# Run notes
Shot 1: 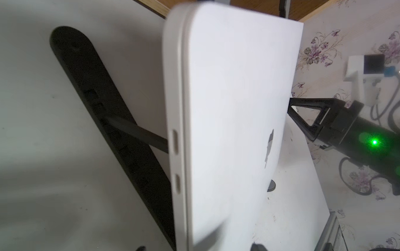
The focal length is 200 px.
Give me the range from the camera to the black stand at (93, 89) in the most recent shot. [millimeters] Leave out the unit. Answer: 155
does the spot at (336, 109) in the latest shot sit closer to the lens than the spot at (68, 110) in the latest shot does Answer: No
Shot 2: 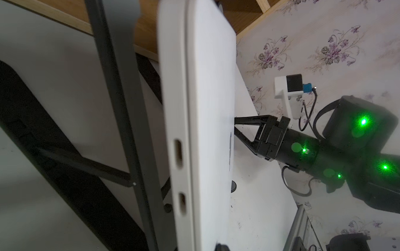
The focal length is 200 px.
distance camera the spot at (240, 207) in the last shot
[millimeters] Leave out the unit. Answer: 348
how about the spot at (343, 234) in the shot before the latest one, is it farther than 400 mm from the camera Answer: Yes
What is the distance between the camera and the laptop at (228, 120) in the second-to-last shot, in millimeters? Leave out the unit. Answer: 84
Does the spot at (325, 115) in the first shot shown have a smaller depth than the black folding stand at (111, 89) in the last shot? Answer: No
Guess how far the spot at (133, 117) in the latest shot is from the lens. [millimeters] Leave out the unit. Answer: 106
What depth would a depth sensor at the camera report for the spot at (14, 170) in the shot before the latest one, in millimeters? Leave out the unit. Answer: 109
